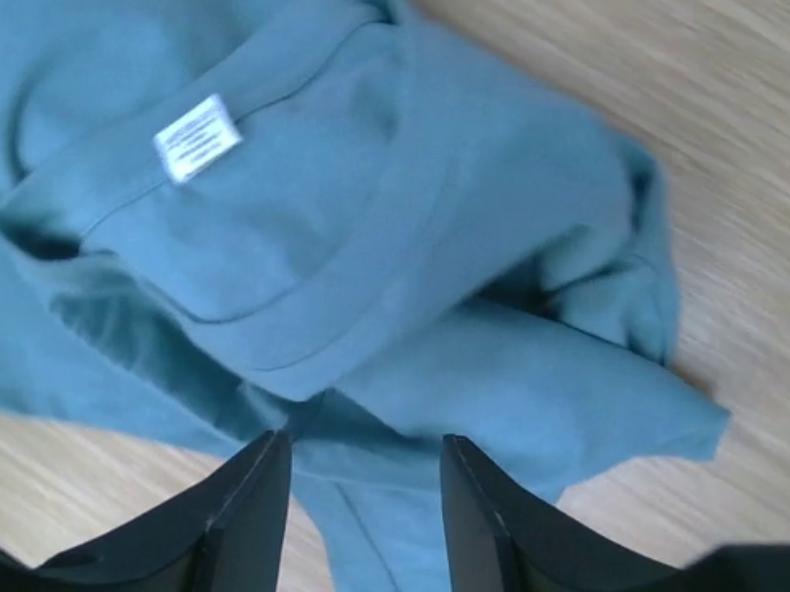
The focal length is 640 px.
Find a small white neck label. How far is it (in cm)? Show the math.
Position in the image: (201, 136)
Opposite edges: (164, 163), (229, 116)
Apparent size = √((229 - 164)² + (163 - 116)²) = 80 px
Real size ≈ 2.7 cm
Distance = focal length × real size / apparent size = 640 × 2.7 / 80 = 21.6 cm
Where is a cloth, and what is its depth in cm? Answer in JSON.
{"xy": [423, 255], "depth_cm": 21.2}
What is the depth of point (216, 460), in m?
0.33
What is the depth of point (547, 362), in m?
0.24
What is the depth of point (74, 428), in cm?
34.8
